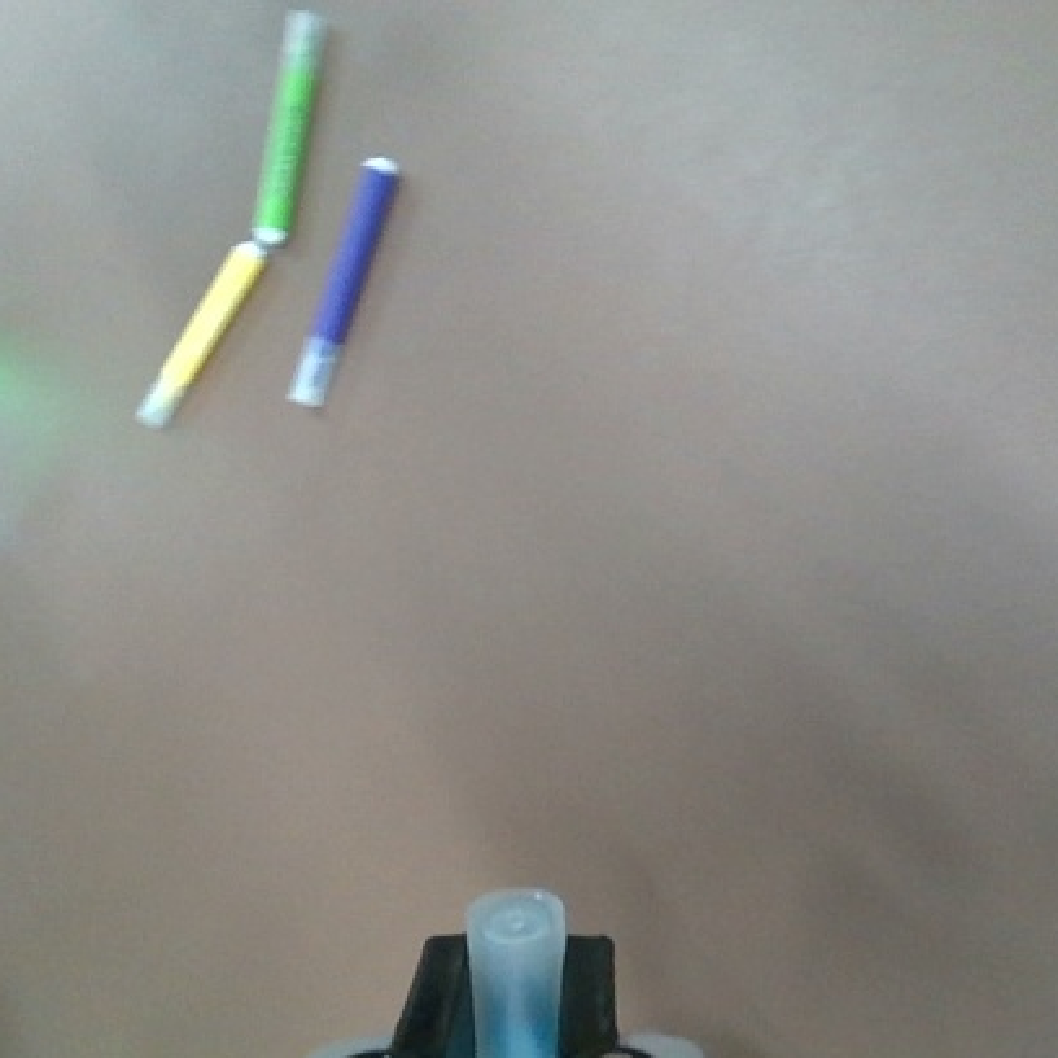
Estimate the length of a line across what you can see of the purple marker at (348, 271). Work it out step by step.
Physical size: about 13.4 cm
Edges: (306, 405), (385, 158)
Size in pixels = sqrt((385 - 306)^2 + (405 - 158)^2) = 259 px
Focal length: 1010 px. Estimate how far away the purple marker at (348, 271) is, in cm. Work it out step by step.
Depth = focal length * physical size / size in pixels = 1010 * 13.4 / 259 = 52.3 cm
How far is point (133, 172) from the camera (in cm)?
68.5
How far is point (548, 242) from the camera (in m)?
0.46
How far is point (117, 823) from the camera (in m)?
0.62
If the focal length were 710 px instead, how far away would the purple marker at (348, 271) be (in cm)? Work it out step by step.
Depth = focal length * physical size / size in pixels = 710 * 13.4 / 259 = 36.7 cm
